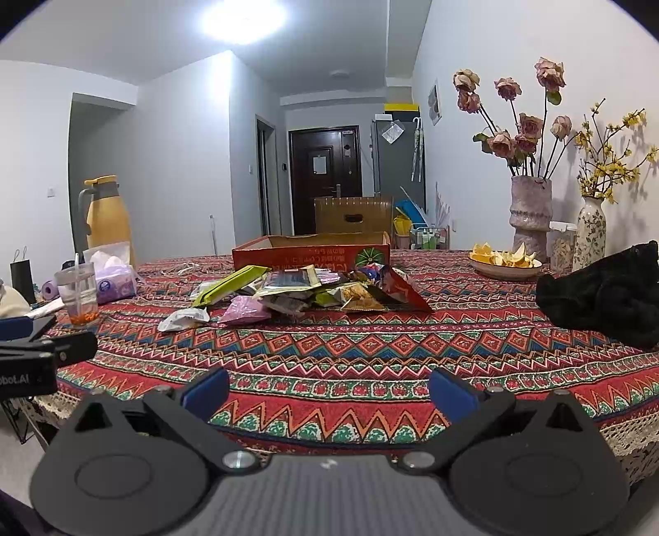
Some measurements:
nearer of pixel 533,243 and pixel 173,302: Pixel 173,302.
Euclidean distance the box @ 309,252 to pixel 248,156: 3.26 metres.
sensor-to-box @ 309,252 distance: 0.60 metres.
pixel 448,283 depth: 0.55 metres.
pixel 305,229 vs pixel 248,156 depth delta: 1.85 metres.
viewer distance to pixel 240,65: 2.70 metres.
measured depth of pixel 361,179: 4.76 metres.
